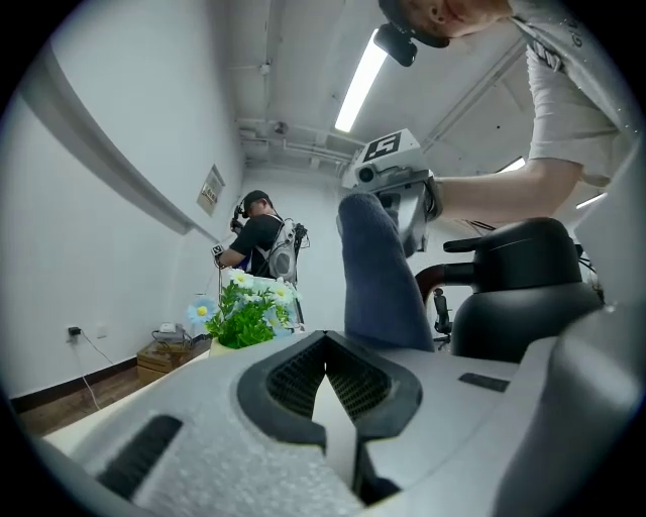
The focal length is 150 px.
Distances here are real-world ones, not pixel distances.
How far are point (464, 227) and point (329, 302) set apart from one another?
411.2cm

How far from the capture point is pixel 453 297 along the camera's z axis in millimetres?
2938

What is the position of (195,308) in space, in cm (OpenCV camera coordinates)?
(-14.6, 5.8, 13.9)

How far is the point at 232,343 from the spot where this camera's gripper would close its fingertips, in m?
0.16

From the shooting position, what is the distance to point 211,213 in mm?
1718

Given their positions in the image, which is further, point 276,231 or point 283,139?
point 283,139

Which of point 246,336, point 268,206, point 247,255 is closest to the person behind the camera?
point 246,336

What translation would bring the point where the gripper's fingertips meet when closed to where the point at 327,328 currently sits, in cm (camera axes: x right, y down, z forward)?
(5.9, 109.1, 220.9)

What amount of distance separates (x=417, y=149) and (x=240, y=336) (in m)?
0.30

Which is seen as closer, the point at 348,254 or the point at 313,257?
the point at 348,254

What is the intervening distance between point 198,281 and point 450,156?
4606 millimetres

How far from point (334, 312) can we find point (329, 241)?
1.20 meters

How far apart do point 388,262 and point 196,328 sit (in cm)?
251.5

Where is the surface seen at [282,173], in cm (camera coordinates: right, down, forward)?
(-80.1, -164.3, 268.9)

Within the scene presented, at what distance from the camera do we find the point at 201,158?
1204mm

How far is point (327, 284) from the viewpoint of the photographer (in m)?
2.47

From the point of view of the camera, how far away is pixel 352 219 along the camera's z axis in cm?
8.2

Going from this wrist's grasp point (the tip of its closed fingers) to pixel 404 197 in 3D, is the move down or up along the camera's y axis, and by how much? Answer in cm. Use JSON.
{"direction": "up", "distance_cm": 11.1}

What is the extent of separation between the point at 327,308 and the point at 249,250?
183.9cm

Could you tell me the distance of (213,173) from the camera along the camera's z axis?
152.7 cm

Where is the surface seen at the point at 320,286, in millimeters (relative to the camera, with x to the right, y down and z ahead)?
(-47, 465, 2439)

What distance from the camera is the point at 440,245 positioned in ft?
10.19

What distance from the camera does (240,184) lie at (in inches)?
95.74

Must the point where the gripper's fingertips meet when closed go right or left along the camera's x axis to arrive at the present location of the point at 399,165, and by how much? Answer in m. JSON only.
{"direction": "right", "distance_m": 0.081}

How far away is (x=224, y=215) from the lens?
6.882 feet

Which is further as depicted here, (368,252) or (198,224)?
(198,224)

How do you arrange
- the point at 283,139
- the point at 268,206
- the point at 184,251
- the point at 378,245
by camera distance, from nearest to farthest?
1. the point at 378,245
2. the point at 268,206
3. the point at 184,251
4. the point at 283,139
